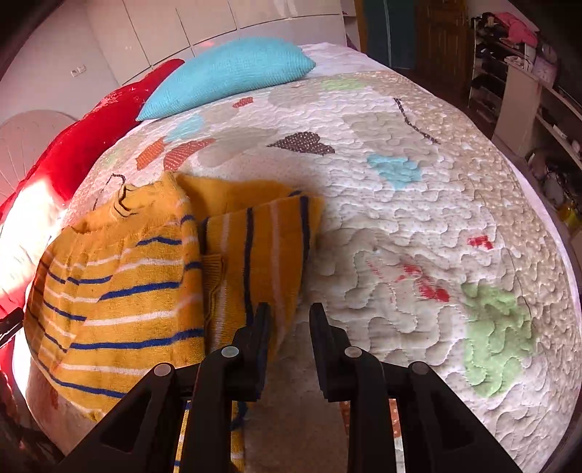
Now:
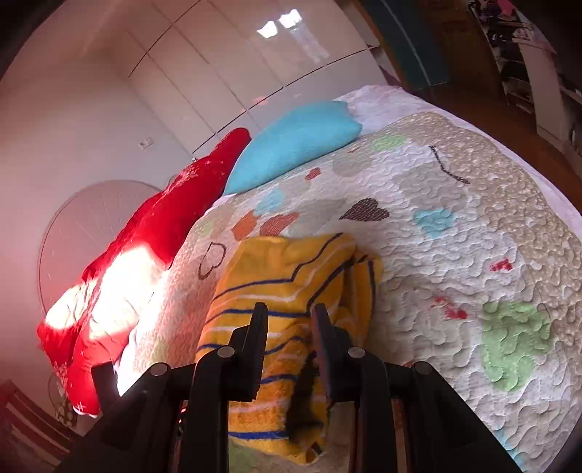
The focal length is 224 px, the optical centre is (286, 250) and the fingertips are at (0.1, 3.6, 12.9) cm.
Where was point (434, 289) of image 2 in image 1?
[401, 253]
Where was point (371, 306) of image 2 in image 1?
[302, 261]
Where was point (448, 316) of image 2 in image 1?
[424, 295]
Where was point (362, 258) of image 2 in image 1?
[293, 193]
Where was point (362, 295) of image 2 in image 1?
[288, 242]
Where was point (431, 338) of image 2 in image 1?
[395, 322]
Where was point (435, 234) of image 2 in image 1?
[398, 184]
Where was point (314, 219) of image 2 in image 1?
[233, 144]
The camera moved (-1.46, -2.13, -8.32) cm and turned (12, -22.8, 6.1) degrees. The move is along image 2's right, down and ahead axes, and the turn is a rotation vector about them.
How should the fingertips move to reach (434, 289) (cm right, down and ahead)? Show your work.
In image 1: (401, 253)
Lens distortion: too large to triangulate
Estimated depth: about 18.0 cm
Right of the camera: about 14.3 cm
Down from the camera: about 3.7 cm
From the fingertips = (right, down, depth) - fingertips = (14.3, 3.7, 18.0) - (0.1, 3.6, 12.9) = (14.2, 0.1, 5.1) cm
Would the fingertips close on that exact spot? no
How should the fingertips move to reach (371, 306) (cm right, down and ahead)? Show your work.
In image 1: (302, 261)
Lens distortion: too large to triangulate
Estimated depth: about 21.0 cm
Right of the camera: about 8.5 cm
Down from the camera: about 5.6 cm
From the fingertips = (right, down, depth) - fingertips = (8.5, 5.6, 21.0) - (0.1, 3.6, 12.9) = (8.4, 2.0, 8.1) cm
Would the fingertips close on that exact spot? no
